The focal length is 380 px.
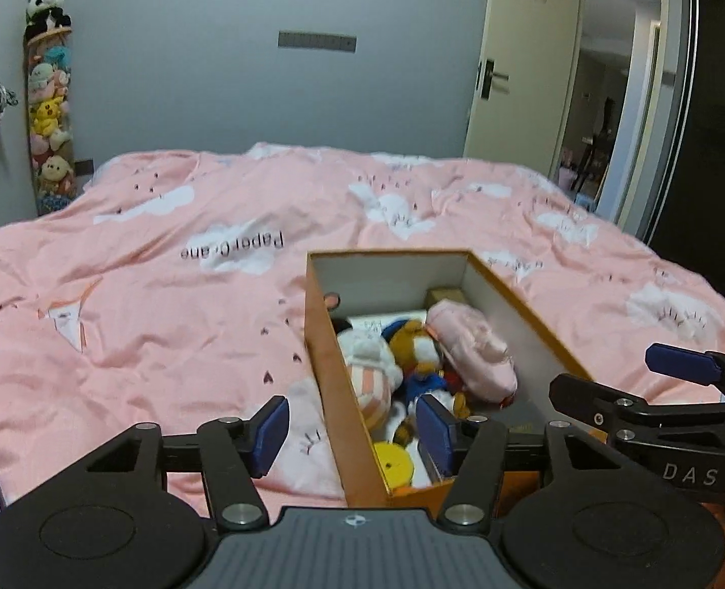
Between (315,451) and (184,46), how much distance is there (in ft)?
6.556

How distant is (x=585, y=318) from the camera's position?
0.400m

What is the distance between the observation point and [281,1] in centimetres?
146.5

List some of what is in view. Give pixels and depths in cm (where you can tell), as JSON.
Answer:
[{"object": "pink bedspread", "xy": [150, 289], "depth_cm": 44.0}, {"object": "orange box", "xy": [333, 376]}]

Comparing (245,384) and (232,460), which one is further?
(245,384)

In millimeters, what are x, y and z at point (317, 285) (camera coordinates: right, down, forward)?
(-43, -9, 361)

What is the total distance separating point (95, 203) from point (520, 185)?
1189 millimetres

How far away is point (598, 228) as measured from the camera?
82.9 cm

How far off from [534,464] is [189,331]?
403mm

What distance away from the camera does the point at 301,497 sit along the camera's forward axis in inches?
10.82

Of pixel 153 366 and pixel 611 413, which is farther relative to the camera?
pixel 153 366

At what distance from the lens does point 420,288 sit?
0.469 metres

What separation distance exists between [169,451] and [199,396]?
26.8 centimetres

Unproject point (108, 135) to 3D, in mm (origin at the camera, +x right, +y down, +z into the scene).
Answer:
(-1337, -865, 1538)

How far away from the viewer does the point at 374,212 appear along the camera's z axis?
678mm

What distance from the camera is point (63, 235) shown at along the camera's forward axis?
0.473 meters

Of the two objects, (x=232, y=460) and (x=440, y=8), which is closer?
(x=232, y=460)

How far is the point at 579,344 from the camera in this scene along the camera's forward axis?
1.184ft
